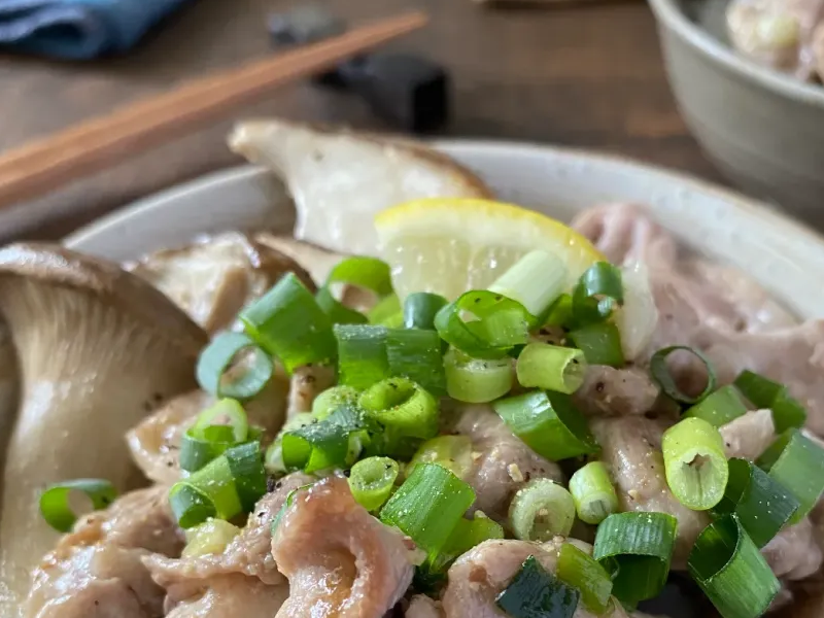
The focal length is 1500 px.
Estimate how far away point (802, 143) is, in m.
0.298
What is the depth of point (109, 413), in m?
0.250
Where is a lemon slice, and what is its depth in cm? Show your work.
Position in the image: (470, 244)
Edge pixels: (380, 244), (591, 244)
Apparent span = 591 - 380 = 211 px
Actual span: about 3.3 cm
Depth = focal length * actual span / apparent span = 1500 * 3.3 / 211 = 23.5 cm
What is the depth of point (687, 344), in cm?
22.8
